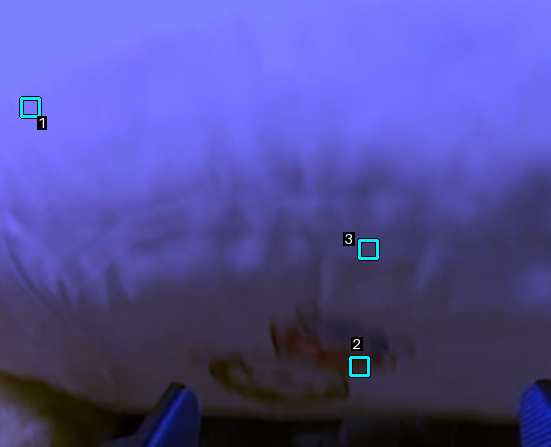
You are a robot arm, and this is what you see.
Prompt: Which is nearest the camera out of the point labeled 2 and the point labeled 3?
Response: point labeled 3

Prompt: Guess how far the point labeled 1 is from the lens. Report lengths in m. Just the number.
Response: 0.168

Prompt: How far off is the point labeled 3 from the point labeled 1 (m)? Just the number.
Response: 0.127

